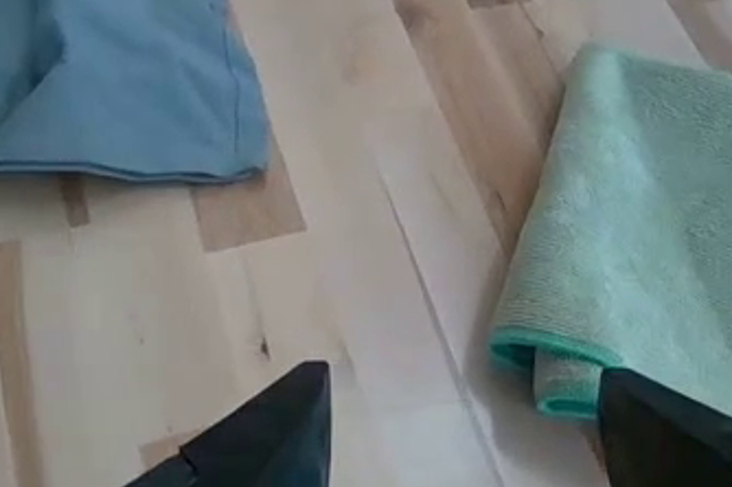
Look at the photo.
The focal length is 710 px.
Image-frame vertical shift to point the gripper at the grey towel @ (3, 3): Up.
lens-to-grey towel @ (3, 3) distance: 31.2cm.
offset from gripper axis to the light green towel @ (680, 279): 11.0cm right and 5.7cm down.
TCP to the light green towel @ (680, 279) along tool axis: 19.5cm.
